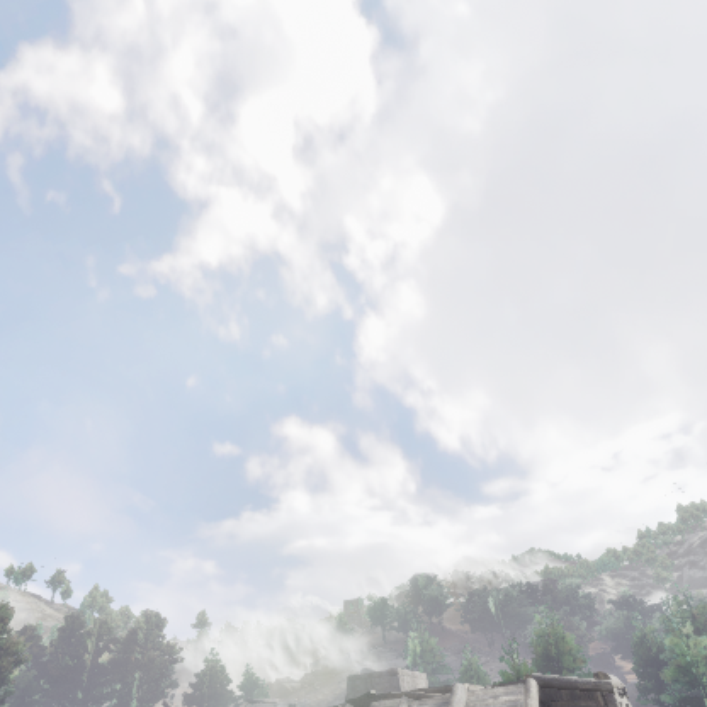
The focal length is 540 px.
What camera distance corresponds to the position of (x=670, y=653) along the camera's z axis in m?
39.7

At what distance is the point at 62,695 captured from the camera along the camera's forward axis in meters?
53.0

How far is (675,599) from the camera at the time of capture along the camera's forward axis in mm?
41291

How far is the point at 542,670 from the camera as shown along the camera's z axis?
118 ft

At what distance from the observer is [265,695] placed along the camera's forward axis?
220 ft

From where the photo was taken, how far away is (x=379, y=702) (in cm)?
1945

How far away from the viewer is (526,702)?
16.8 metres

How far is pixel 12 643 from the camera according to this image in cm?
3837
